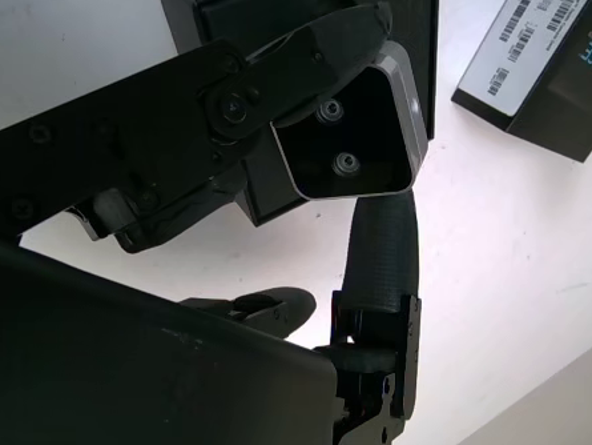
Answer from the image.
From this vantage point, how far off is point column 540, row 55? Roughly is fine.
I'd estimate 24 centimetres.

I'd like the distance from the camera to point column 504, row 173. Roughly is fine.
33 centimetres.

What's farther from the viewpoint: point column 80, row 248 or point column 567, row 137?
Point column 567, row 137 lies farther out.

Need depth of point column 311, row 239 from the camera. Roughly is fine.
Depth: 27 centimetres.

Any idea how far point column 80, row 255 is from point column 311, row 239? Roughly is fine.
Roughly 11 centimetres in a straight line.

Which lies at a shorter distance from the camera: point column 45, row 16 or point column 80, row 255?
That's point column 45, row 16.

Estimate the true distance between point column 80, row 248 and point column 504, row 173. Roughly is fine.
Just about 25 centimetres.

